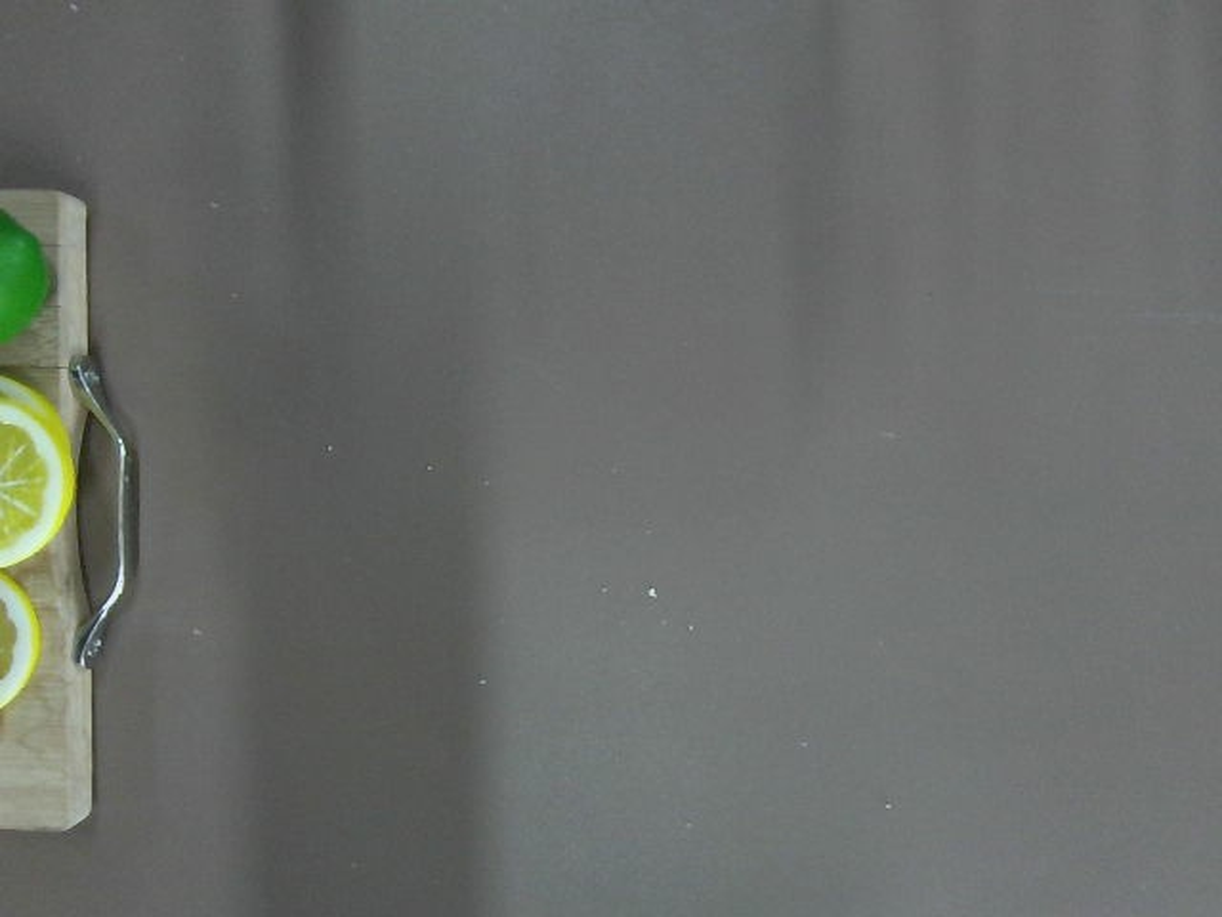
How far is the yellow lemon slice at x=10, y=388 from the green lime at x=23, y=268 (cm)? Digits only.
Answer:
4.8
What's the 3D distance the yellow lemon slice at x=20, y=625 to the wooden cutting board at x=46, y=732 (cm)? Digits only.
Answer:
4.2
